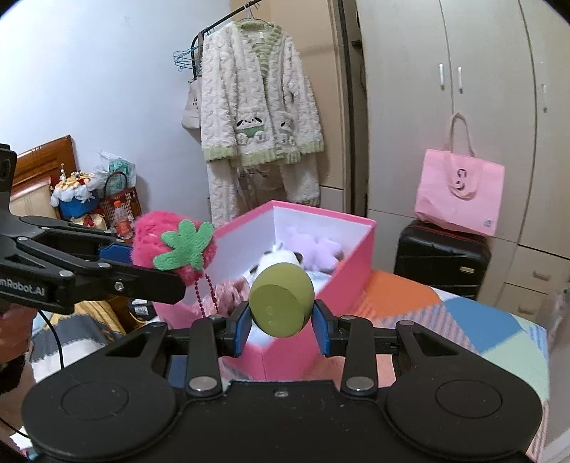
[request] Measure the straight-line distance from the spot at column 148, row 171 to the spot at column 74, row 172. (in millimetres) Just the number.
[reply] 450
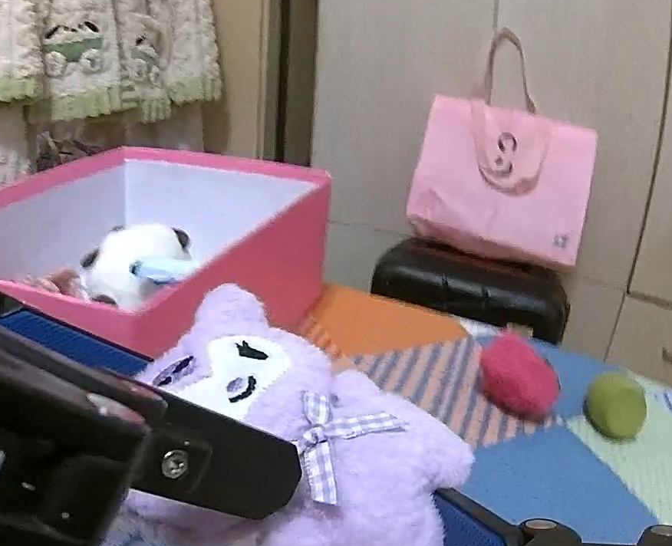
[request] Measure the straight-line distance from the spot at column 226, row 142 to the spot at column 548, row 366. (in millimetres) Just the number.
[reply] 1166
